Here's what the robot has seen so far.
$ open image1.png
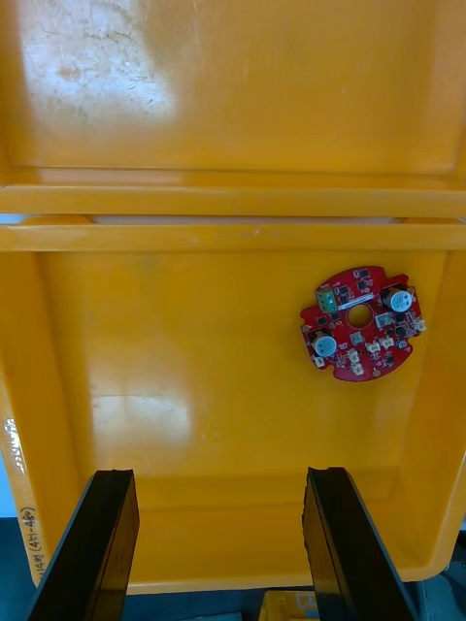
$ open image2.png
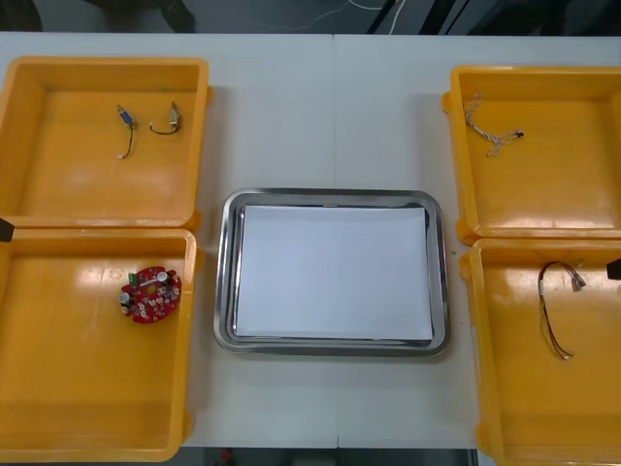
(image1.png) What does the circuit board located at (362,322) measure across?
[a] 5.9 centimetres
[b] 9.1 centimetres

b

